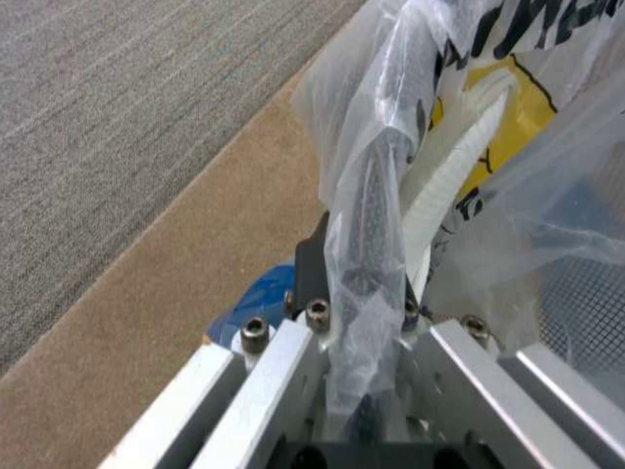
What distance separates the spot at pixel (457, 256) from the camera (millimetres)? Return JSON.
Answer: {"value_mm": 229}
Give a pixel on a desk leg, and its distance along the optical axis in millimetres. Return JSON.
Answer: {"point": null, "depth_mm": null}
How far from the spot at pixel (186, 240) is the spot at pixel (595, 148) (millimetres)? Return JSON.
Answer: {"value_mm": 456}
